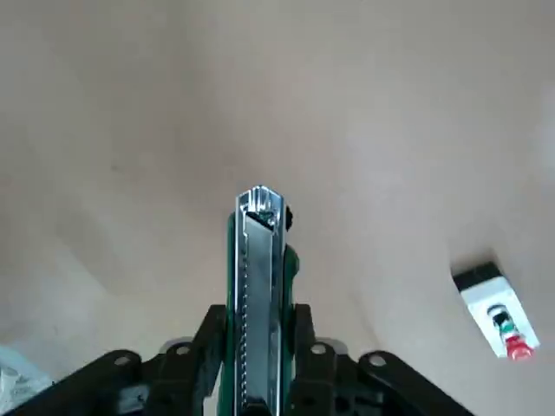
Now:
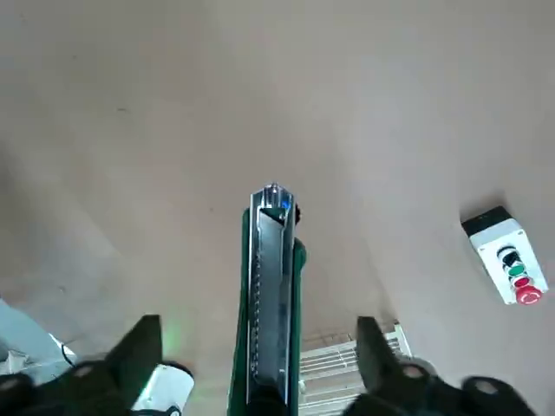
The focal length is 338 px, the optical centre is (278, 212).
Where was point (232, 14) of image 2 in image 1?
[223, 83]
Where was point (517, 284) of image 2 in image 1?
[508, 341]
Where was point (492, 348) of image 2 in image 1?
[487, 393]
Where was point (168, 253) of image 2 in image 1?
[160, 298]
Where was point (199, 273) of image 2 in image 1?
[191, 317]
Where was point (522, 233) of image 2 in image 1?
[512, 293]
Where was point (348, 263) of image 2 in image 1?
[339, 312]
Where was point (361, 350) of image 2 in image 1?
on the gripper
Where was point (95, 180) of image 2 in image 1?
[88, 230]
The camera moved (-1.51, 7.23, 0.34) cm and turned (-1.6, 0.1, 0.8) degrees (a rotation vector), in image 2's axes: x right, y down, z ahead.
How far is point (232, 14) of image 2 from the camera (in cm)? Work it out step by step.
Match in image 1: (223, 83)
Lens distortion: small
Without the rotation = (223, 83) rotated by (1.6, -0.1, -0.8) degrees = (220, 73)
Disparity in y = 73 - 14 = 59 px
Pixels from centre = 73 - 212 = -139 px
Depth = (focal length · move down - pixels from centre · move ahead) / disparity = (338 · 7.23 - (-139) · 0.34) / 59 = (2443.74 - (-47.26)) / 59 = 2491 / 59 = 42.2 cm
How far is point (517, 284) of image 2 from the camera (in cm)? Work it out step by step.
Match in image 1: (508, 341)
Lens distortion: small
Without the rotation = (508, 341) rotated by (1.6, -0.1, -0.8) degrees = (507, 327)
Disparity in y = 327 - 284 = 43 px
Pixels from centre = 327 - 212 = 115 px
Depth = (focal length · move down - pixels from centre · move ahead) / disparity = (338 · 7.23 - 115 · 0.34) / 43 = (2443.74 - 39.1) / 43 = 2404.64 / 43 = 55.9 cm
